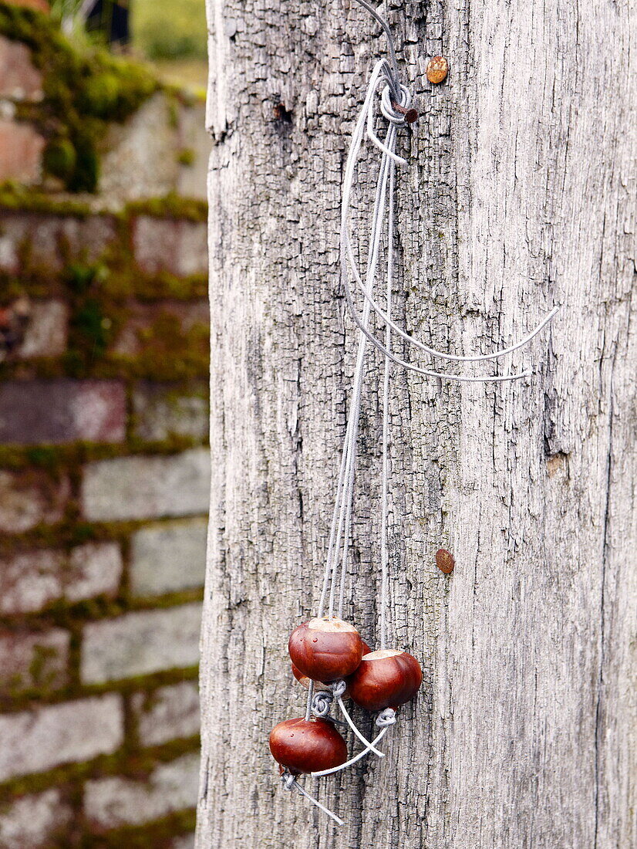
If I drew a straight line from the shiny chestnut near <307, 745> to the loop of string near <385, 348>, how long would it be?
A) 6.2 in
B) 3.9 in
A)
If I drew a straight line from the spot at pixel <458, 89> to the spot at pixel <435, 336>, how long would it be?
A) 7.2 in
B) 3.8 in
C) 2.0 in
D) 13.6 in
B)
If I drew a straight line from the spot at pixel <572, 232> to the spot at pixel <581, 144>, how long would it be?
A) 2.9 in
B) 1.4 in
B)
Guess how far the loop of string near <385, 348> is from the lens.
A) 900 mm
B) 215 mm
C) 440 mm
C)
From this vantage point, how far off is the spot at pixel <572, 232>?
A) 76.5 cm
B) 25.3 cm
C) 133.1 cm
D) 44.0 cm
D)
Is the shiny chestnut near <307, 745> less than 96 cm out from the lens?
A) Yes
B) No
A)
